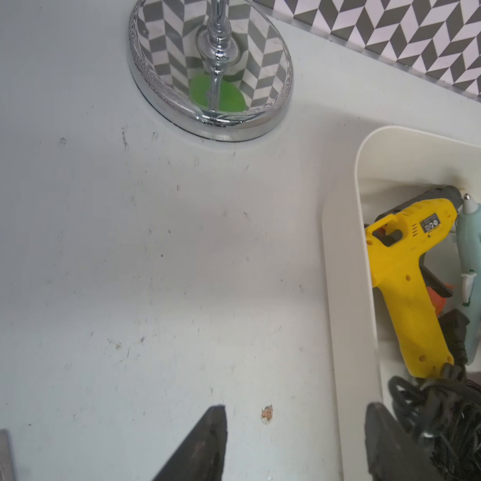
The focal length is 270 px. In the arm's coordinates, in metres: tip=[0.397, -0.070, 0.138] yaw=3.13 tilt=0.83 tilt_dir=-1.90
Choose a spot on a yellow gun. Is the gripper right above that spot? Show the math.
Yellow gun: at (424, 223)
Where the gripper would land: (220, 367)
Gap right in the picture ≈ 0.159 m
Gap up in the picture ≈ 0.106 m
Picture right, in the arm's axes = (cos(yaw), sin(yaw)) = (cos(3.13), sin(3.13)) = (-1.000, 0.012)
Picture up, in the arm's axes = (-sin(yaw), cos(yaw)) = (-0.012, -1.000)
Move = gap right × picture right + gap up × picture up = 0.159 × (-1.000, 0.012) + 0.106 × (-0.012, -1.000) = (-0.160, -0.104) m
Goal = tip + move = (0.397, -0.070) + (-0.160, -0.104) = (0.237, -0.174) m
Distance to move = √((-0.160)² + (-0.104)²) = 0.191 m
Lined up (within 0.02 m)? 0.191 ≥ 0.02, so no
